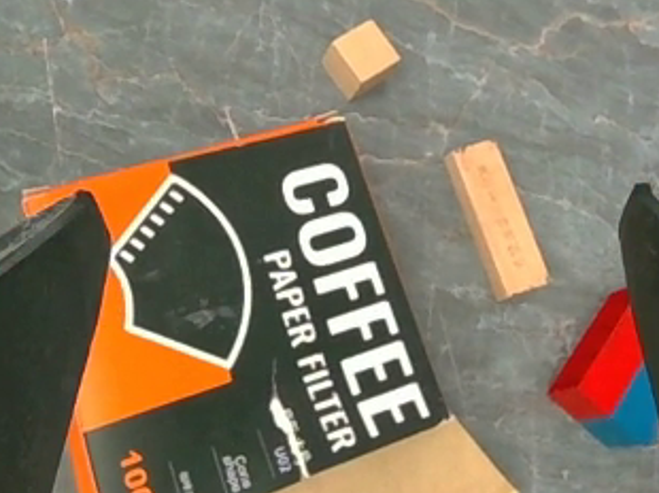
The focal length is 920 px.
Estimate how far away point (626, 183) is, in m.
0.482
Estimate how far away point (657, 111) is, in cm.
50.4
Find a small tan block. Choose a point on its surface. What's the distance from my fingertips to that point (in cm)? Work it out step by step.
Where the fingertips would meet: at (362, 215), depth ~ 15.0 cm
Small tan block: at (492, 205), depth ~ 44.0 cm
Forward = object depth - fingertip depth = 44.0 - 15.0 = 29.0 cm
Right of the fingertips ~ 5.9 cm
Down from the fingertips ~ 2.8 cm
Total distance = sqrt(forward**2 + right**2 + down**2) = sqrt(29.0**2 + 5.9**2 + 2.8**2) = 29.7 cm
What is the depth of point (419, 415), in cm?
35.2
